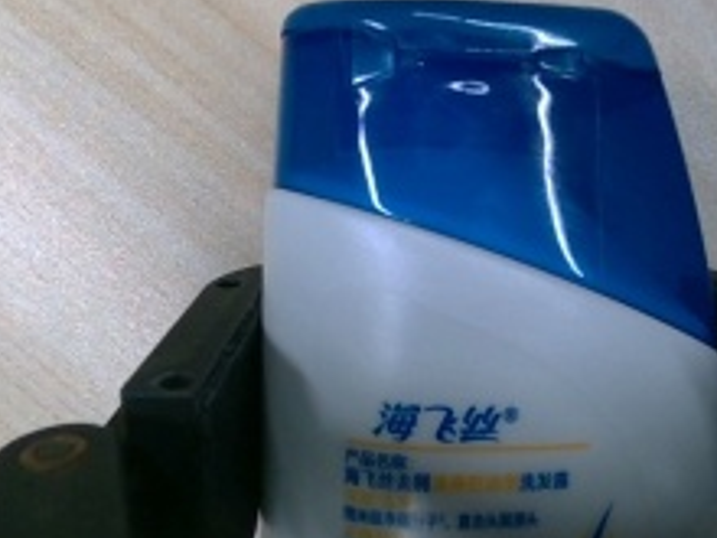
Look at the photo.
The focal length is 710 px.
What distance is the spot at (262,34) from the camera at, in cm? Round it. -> The camera is 10 cm from the spot at (262,34).
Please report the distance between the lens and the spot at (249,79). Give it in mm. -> It's 105 mm away.
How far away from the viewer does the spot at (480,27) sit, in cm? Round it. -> Close to 7 cm.
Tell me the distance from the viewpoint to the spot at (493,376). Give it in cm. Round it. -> 7 cm, roughly.
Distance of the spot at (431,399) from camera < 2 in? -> no
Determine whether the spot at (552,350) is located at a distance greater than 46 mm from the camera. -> yes
